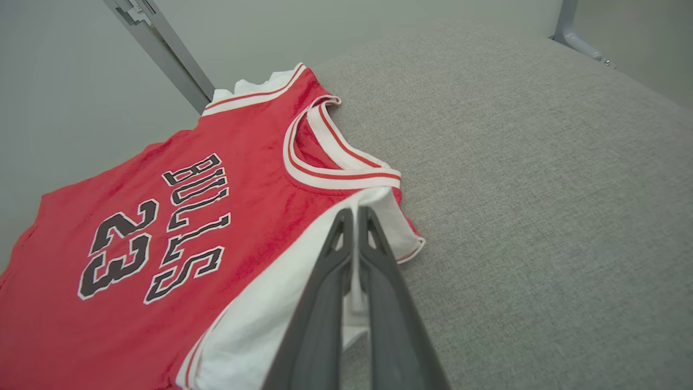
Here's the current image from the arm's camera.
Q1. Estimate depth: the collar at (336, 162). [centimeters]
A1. Around 23.0 cm

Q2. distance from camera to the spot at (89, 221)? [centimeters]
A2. Around 29.0 cm

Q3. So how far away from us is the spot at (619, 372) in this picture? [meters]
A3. Around 0.121 m

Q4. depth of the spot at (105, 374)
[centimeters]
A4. Around 18.0 cm

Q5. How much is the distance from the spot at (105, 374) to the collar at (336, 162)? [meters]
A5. Around 0.230 m

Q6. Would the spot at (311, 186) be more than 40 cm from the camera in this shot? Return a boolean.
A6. False

